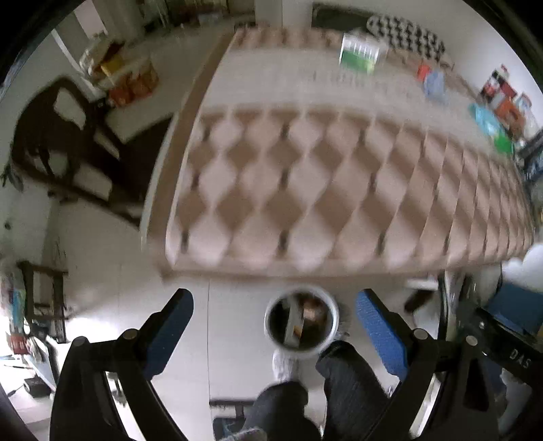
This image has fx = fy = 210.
What's the z-distance of the tan checkered cloth at pixel [339, 176] from the camera? Reply in plain English. -> 28.1 centimetres.
the point at [158, 205] or the round white trash bin at pixel [301, 327] nearer to camera
Reply in plain English. -> Going with the point at [158, 205].
depth of the point at [298, 183]
Reply in plain English. -> Estimated at 27.8 centimetres.
Give the depth of the point at [399, 128] relative to the camera. Reply in plain English. -> Looks like 31.3 centimetres.
What's the depth of the point at [99, 246] in this frame? Reply in plain English. -> 103.5 centimetres, roughly.
Find the difference in distance from the camera, the point at [378, 374] versus the point at [198, 275]. Reply in plain English. -> Around 49.7 centimetres, I think.
Need depth of the point at [382, 203] from the camera. Reply in plain English. -> Depth: 26.7 centimetres.
What is the Euclidean distance between the round white trash bin at pixel [301, 327] and the point at [99, 246]? Reply in plain English. -> ~134.0 centimetres
